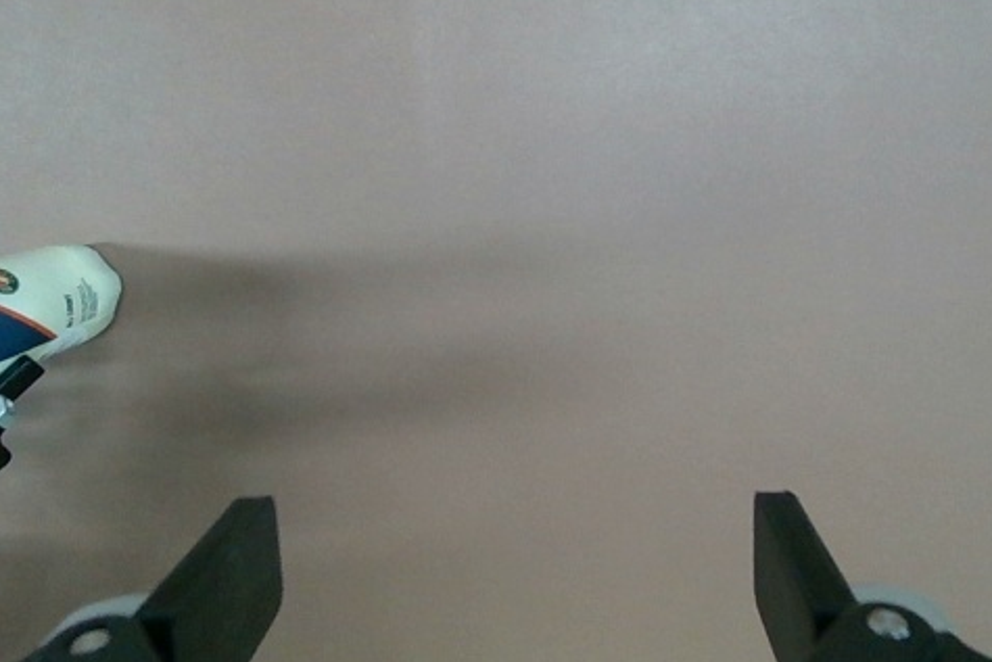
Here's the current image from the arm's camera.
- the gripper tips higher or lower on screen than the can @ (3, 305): Lower.
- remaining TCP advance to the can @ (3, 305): 306 millimeters.
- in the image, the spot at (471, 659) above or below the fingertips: Below.
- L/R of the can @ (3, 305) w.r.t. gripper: Left.
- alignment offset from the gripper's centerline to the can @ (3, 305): 318 millimeters left and 29 millimeters down.
